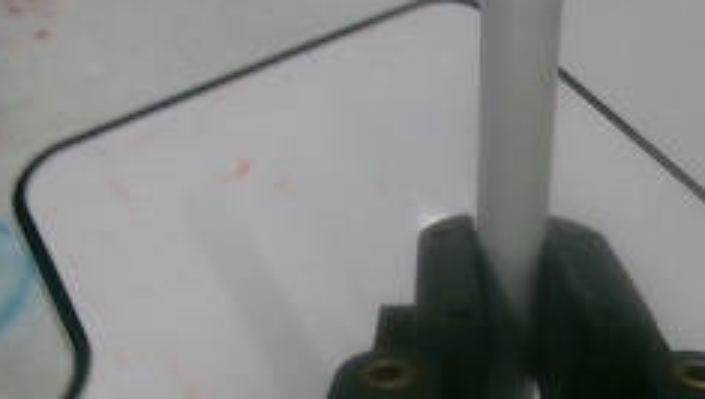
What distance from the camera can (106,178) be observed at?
194 mm

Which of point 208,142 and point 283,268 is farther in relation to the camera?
point 208,142

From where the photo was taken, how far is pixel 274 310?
0.163 m

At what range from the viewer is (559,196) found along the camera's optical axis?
0.588 ft

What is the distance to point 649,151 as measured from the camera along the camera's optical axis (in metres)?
0.188

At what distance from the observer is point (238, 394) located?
0.491 feet

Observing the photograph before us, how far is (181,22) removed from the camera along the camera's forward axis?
0.791ft

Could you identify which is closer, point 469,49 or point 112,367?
point 112,367

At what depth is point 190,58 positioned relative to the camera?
0.751 ft

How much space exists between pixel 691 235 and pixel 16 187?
187 mm

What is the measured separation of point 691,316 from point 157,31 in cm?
19.3

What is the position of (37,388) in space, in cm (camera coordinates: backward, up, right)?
(-15.9, -4.4, -7.1)

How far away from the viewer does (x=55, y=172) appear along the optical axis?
0.197 meters

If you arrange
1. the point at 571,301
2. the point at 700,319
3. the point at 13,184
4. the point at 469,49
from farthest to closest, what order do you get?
the point at 469,49 → the point at 13,184 → the point at 700,319 → the point at 571,301

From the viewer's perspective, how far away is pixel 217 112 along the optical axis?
0.208 meters

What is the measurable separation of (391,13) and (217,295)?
0.125 meters

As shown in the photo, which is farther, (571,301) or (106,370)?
(106,370)

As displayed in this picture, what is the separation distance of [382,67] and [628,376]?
0.528ft

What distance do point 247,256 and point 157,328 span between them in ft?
0.091

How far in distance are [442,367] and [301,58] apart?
16.2cm

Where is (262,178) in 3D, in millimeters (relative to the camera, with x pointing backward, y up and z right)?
(-190, 5, -24)

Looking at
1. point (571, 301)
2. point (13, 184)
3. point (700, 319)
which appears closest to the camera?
point (571, 301)

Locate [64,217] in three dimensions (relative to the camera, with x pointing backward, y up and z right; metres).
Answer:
(-0.186, -0.005, -0.075)
